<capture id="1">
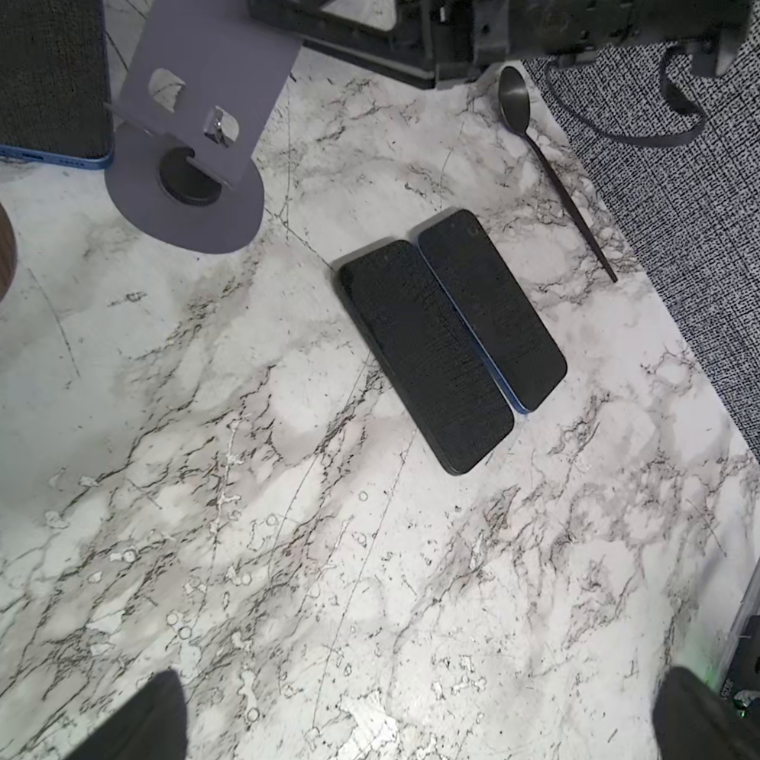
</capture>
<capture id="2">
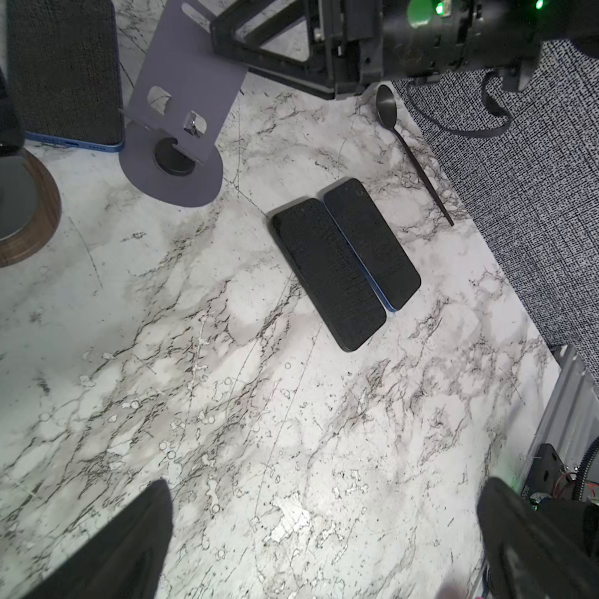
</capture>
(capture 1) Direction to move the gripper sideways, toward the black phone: right.
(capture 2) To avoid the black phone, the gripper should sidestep left.
